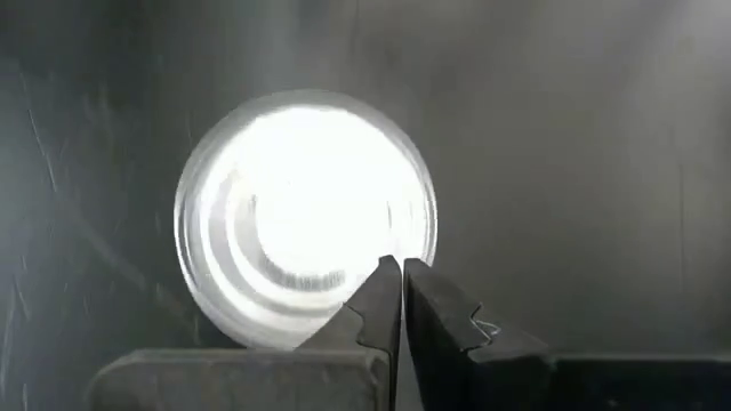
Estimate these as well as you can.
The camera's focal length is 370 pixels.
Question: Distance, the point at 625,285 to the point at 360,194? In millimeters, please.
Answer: 126

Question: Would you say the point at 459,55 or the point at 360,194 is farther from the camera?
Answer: point at 459,55

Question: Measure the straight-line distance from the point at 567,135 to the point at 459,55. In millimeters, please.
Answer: 64

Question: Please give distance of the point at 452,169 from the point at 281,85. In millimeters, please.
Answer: 83

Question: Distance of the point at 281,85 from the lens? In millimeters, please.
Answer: 160

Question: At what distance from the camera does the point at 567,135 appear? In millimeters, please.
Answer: 176

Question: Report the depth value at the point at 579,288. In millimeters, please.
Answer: 161

